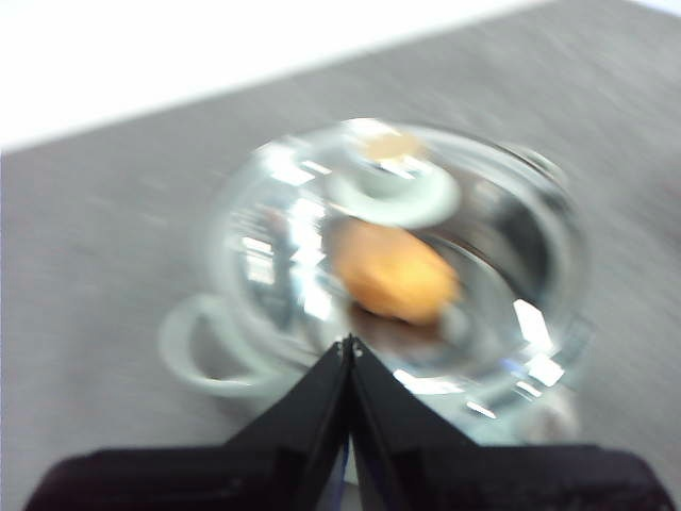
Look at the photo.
Input: Does the gap between the lens and the pot at <394, 267> exceed 50 centimeters?
a. No
b. Yes
Output: a
Input: depth from camera for point <266, 34>
a. 166.7 centimeters
b. 76.1 centimeters
Output: b
Input: Is point <461, 244> less than 16 centimeters out from the lens?
a. No
b. Yes
Output: a
Input: Work out whether point <148, 308> or point <76, 430> is the more distant one.
a. point <148, 308>
b. point <76, 430>
Output: a
